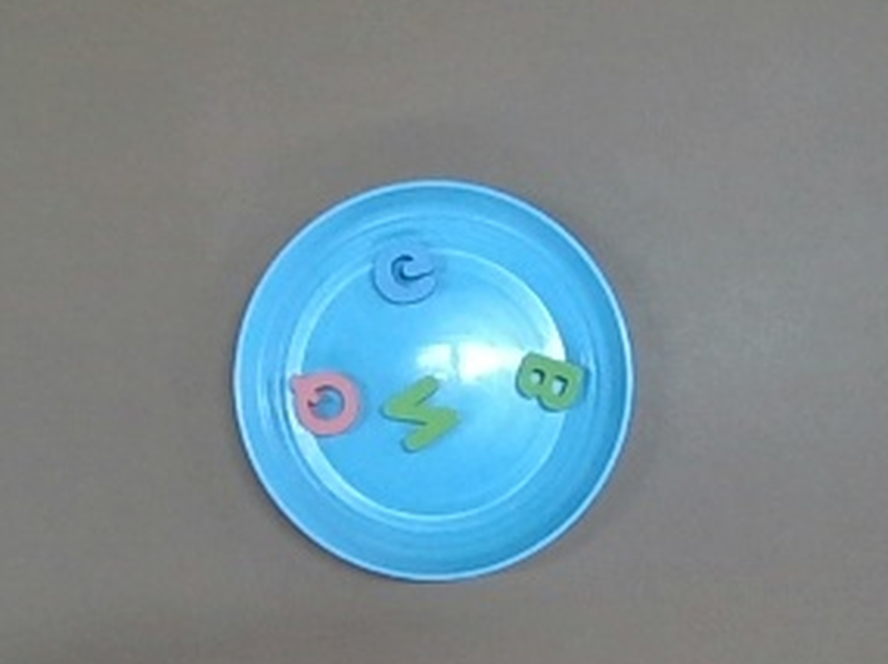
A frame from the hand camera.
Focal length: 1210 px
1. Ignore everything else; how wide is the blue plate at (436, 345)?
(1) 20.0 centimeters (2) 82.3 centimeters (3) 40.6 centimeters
1
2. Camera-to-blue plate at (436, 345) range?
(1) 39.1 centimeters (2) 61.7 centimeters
2
